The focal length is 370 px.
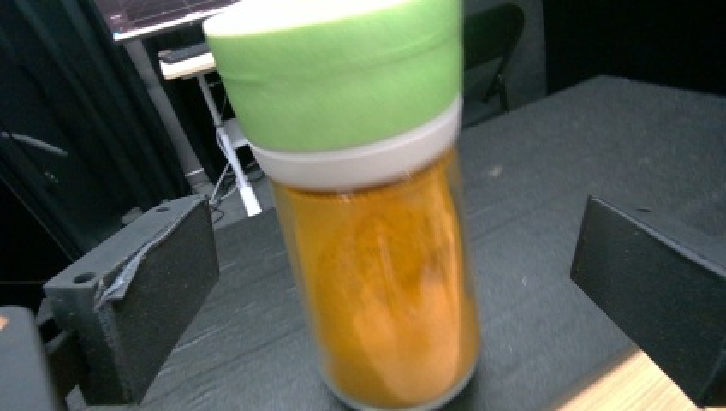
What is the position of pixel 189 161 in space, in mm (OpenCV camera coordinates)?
(-1084, -275, 2307)

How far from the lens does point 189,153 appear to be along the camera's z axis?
2288 millimetres

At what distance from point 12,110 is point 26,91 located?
0.705 feet

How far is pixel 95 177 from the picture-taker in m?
1.98

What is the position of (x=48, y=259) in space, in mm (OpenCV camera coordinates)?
(-1116, 190, 1308)

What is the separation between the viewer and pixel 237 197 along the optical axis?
2109 millimetres

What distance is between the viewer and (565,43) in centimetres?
112.9

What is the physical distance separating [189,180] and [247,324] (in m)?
2.29

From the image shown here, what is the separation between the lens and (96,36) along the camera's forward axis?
6.281 feet

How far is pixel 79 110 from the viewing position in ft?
6.51

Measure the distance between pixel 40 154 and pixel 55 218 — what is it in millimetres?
300

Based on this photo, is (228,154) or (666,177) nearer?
(666,177)

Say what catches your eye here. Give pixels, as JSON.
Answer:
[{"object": "orange powder jar", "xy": [377, 249]}]

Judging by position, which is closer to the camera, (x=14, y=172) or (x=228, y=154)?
(x=14, y=172)

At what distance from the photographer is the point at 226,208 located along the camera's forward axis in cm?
203.5

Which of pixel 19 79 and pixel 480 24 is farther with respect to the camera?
pixel 19 79

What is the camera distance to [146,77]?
2.09m

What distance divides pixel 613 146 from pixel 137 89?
2335 mm
